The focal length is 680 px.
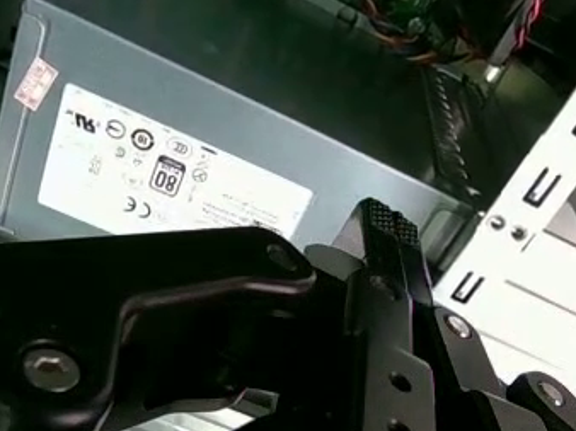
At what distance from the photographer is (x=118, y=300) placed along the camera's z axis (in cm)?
8.8

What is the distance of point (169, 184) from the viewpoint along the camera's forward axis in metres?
0.21

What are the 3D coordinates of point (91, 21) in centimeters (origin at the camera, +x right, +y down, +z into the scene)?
(-5.3, -5.3, 19.4)

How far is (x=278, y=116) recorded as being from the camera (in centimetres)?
19.8

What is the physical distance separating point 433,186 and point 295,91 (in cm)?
5.4

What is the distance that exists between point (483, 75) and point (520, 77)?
44 mm

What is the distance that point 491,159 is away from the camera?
0.796 feet

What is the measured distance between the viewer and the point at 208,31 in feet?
0.75

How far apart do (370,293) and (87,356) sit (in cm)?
5.6

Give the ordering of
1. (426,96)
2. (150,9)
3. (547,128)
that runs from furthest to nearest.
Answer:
1. (426,96)
2. (150,9)
3. (547,128)

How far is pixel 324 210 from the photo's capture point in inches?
8.25

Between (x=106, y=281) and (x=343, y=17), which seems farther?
(x=343, y=17)

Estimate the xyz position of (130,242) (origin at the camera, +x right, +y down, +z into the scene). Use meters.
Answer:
(-0.023, 0.004, 0.102)

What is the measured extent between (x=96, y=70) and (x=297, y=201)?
68mm

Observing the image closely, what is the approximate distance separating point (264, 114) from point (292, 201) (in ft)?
0.09

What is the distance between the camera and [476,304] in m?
0.20

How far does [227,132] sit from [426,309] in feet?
0.32

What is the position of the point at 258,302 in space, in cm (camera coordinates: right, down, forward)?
(-0.5, 1.4, 10.9)

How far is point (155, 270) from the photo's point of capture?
0.10 meters

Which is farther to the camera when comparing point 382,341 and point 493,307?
point 493,307

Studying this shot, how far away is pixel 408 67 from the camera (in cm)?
30.6

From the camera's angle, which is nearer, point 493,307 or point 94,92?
point 94,92

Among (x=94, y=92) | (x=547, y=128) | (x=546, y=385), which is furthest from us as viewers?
(x=94, y=92)
